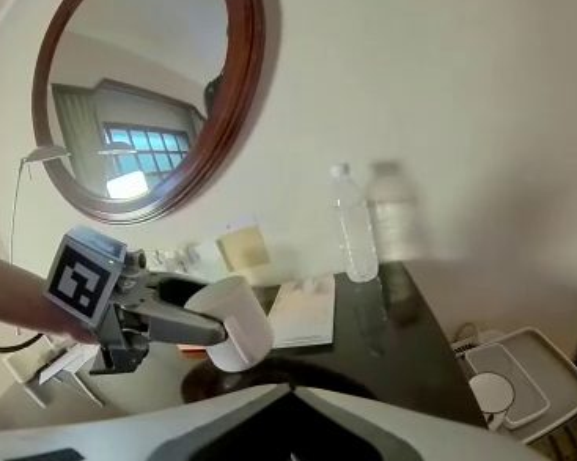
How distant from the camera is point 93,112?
20.80 inches

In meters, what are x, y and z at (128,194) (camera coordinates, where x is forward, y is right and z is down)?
(0.561, -0.420, -0.105)

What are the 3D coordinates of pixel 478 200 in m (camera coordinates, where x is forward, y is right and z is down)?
(0.417, 0.394, -0.074)

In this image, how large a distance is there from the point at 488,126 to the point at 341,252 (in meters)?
0.404

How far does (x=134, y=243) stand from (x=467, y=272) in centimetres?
86.5

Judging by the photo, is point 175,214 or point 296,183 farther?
point 175,214

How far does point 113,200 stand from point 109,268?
51.0 centimetres

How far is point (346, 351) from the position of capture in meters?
0.283

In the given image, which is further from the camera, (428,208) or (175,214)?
(175,214)

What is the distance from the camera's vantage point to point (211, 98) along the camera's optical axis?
0.455 meters

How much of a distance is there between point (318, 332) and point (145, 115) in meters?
0.599

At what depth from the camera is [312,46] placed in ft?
1.327

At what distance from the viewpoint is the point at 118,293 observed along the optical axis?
0.193 meters

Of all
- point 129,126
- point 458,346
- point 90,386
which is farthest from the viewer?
point 129,126

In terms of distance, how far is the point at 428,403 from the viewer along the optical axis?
17.7 cm

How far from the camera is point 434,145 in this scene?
411 millimetres

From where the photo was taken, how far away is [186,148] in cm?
49.3

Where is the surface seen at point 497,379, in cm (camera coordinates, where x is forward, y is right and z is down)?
(23.8, 31.7, 21.3)

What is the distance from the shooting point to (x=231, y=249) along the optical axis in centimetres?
55.3

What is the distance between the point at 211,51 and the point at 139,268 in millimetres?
456

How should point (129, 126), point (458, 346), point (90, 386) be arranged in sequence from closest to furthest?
1. point (90, 386)
2. point (458, 346)
3. point (129, 126)

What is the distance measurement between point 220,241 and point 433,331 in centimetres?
46.8

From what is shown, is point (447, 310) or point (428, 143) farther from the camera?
point (447, 310)
